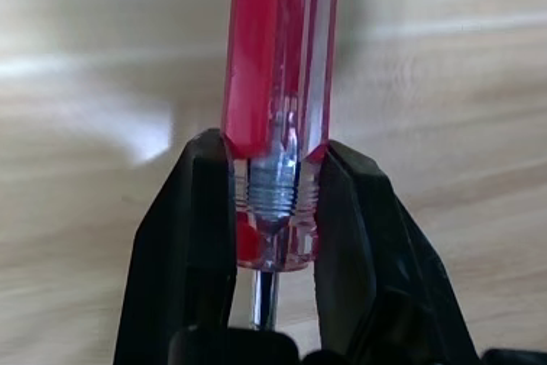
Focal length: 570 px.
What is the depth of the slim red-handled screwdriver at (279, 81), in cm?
12.1
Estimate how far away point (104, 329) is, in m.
0.146
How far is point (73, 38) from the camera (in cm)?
15.2
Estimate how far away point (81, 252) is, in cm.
14.7
